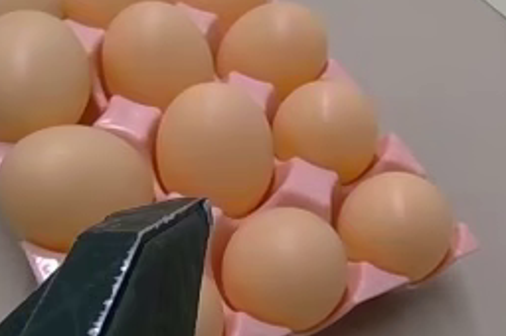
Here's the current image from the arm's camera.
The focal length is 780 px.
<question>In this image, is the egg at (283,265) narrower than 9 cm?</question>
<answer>Yes.</answer>
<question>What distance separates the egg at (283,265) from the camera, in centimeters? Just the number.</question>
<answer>23.5</answer>
